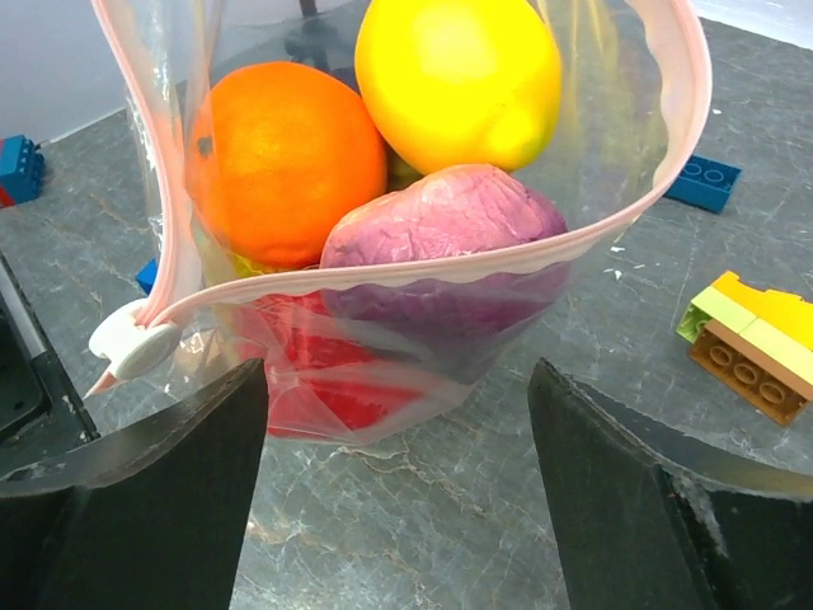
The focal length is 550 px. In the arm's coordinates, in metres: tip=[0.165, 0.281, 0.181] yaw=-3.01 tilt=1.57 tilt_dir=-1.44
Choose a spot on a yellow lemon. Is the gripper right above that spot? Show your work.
Yellow lemon: at (456, 57)
Spot straight below the gripper: (398, 368)
Error right in the picture ≈ 0.021 m
Error up in the picture ≈ 0.077 m
Picture right, in the arm's axes = (cos(yaw), sin(yaw)) = (cos(-3.01), sin(-3.01)) = (-0.991, -0.131)
Picture up, in the arm's axes = (-sin(yaw), cos(yaw)) = (0.131, -0.991)
Move = error right · picture right + error up · picture up = 0.021 · (-0.991, -0.131) + 0.077 · (0.131, -0.991) = (-0.011, -0.079) m
New position = tip + move = (0.165, 0.281) + (-0.011, -0.079) = (0.154, 0.202) m
Length of the move = √((-0.011)² + (-0.079)²) = 0.080 m
Lined up (within 0.02 m)? 0.080 ≥ 0.02, so no
